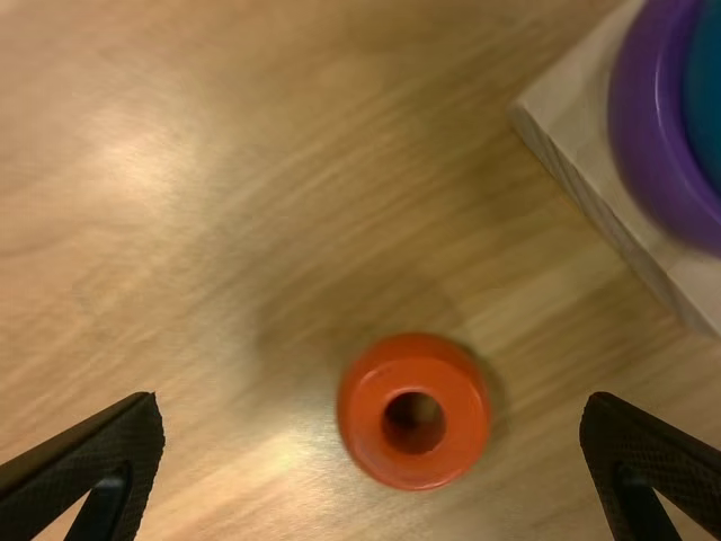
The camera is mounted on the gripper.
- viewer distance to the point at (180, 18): 13.2 centimetres
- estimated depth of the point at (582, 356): 13.5 centimetres
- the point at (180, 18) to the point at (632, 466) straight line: 15.7 centimetres
